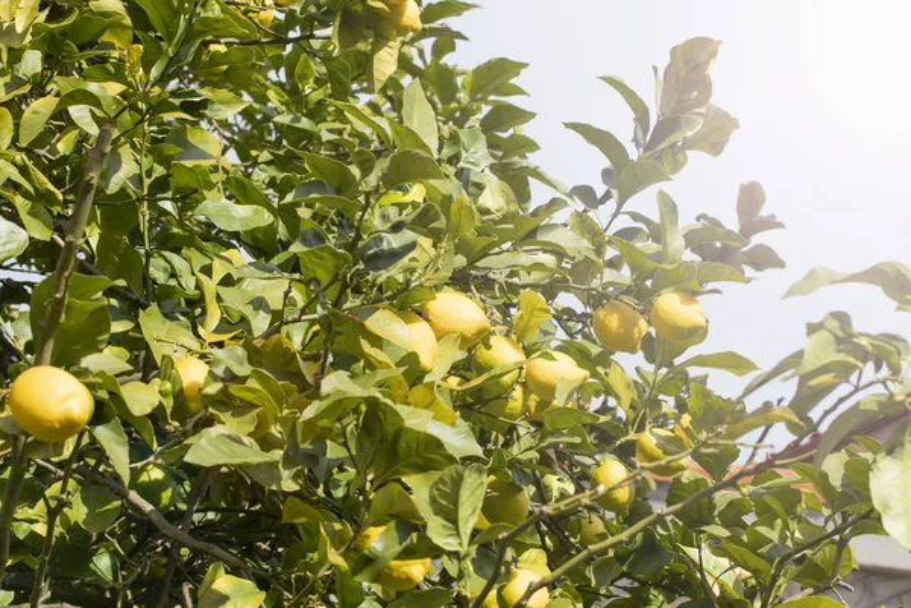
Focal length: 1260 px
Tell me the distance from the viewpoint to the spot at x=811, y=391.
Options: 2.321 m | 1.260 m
1.260 m
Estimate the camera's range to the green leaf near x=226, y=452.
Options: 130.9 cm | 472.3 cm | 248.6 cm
130.9 cm
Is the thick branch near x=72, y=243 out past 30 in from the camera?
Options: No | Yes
Yes
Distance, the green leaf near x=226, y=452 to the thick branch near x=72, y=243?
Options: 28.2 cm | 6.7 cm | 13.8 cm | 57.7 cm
28.2 cm
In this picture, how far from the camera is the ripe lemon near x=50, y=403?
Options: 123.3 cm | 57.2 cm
123.3 cm
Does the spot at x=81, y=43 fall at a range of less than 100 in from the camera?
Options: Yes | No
Yes
